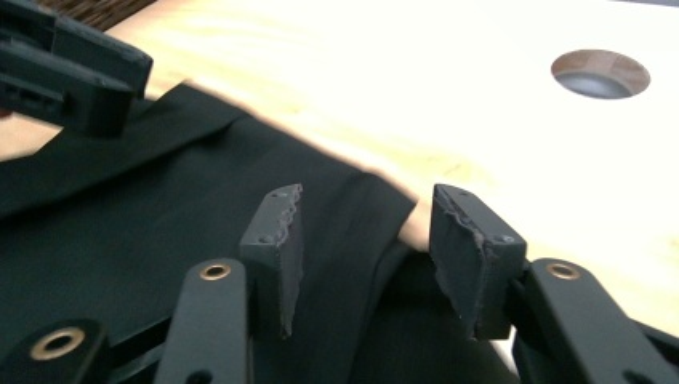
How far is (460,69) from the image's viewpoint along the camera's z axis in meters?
0.224

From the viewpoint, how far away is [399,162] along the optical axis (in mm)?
186

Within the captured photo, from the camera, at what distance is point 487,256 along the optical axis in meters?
0.071

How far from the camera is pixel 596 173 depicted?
16.5 centimetres

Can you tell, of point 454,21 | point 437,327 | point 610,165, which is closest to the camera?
point 437,327

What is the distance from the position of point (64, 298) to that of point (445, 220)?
17.6 centimetres

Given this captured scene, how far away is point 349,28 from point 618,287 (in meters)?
0.238

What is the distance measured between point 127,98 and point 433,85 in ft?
0.549

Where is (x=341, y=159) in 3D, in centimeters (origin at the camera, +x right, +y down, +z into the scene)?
(0.2, -1.7, 18.8)

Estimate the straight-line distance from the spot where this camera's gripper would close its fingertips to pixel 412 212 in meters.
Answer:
0.061

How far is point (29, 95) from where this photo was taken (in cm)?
11.4

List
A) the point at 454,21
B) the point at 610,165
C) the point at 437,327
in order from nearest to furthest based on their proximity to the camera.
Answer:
1. the point at 437,327
2. the point at 610,165
3. the point at 454,21

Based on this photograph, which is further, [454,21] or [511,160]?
[454,21]

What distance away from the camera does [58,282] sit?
0.546ft

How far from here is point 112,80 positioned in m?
0.133

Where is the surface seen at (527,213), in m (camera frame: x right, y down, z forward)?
(0.086, 0.010, 0.158)

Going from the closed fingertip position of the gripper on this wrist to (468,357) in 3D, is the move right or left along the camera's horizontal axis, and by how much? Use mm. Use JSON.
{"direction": "right", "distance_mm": 31}

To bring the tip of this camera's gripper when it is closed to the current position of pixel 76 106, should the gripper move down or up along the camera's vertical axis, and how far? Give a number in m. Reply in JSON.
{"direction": "up", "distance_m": 0.038}

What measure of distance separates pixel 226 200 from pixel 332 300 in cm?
8.6

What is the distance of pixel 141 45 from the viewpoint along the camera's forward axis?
30.8cm

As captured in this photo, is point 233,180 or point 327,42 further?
point 327,42

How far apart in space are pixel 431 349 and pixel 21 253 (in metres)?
0.206

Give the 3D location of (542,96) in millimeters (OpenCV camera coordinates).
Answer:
(117, -55, 200)

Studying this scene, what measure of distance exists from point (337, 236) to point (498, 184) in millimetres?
83

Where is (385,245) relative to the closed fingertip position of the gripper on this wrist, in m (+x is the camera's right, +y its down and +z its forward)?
(0.010, 0.016, 0.033)

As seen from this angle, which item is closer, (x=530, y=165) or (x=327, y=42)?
(x=530, y=165)

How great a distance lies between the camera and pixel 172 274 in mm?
162
